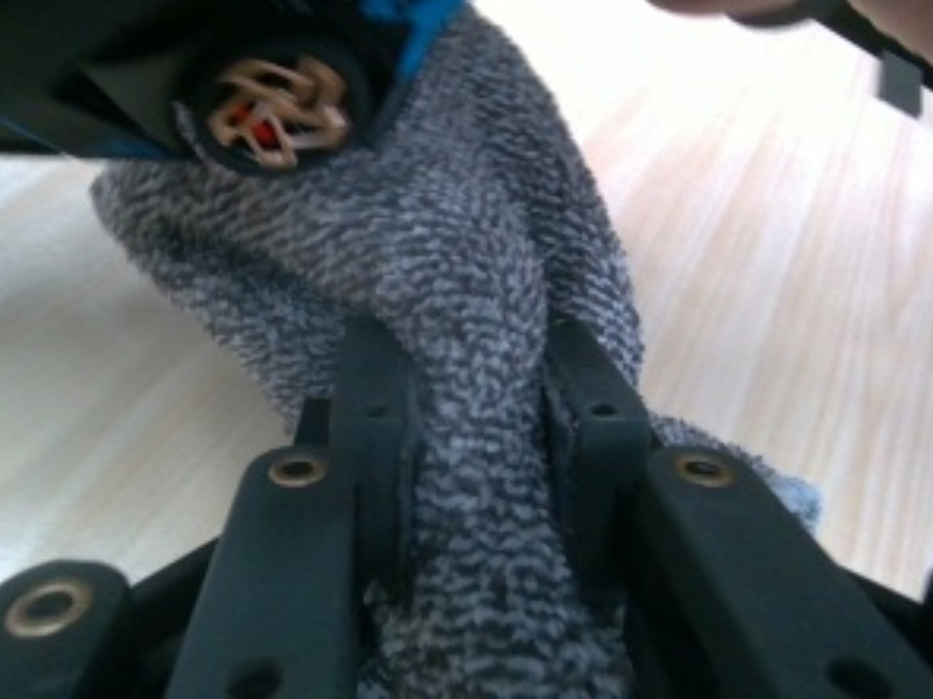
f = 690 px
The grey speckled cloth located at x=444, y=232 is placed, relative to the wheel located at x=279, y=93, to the right in this shot.
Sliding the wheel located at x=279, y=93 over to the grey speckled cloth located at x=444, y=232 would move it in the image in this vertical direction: down.
